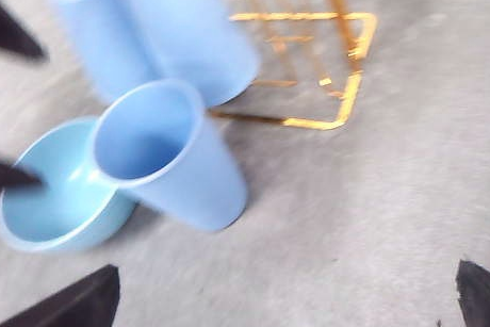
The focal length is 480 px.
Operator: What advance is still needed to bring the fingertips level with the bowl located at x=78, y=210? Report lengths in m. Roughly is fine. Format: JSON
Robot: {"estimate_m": 0.28}
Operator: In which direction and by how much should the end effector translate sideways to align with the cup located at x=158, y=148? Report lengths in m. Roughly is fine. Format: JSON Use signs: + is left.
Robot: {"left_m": 0.10}
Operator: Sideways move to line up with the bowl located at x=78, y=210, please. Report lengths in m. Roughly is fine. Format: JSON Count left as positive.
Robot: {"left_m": 0.19}
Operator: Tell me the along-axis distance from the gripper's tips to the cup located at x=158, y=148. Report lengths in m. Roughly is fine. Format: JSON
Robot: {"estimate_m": 0.24}
